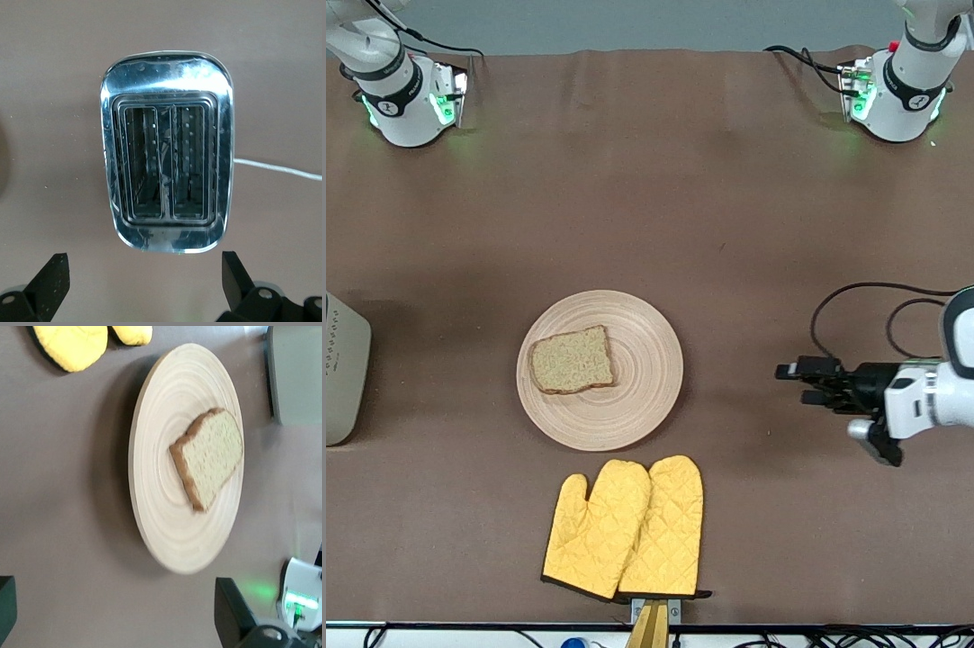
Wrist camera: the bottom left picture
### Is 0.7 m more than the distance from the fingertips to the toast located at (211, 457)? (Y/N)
Y

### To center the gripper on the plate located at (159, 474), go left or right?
Right

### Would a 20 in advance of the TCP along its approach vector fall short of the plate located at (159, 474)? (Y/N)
N

